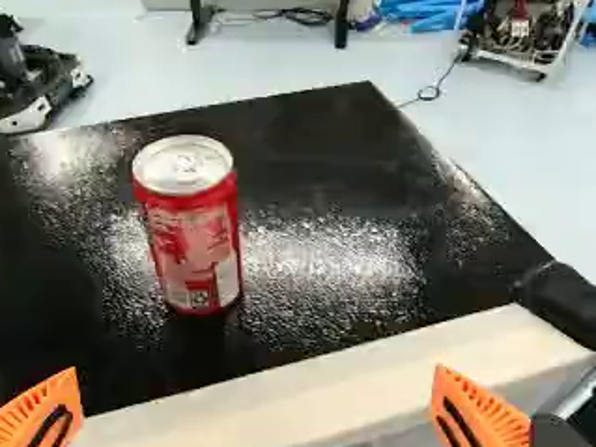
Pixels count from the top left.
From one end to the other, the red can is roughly one hundred twelve millimetres.
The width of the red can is fifty millimetres.
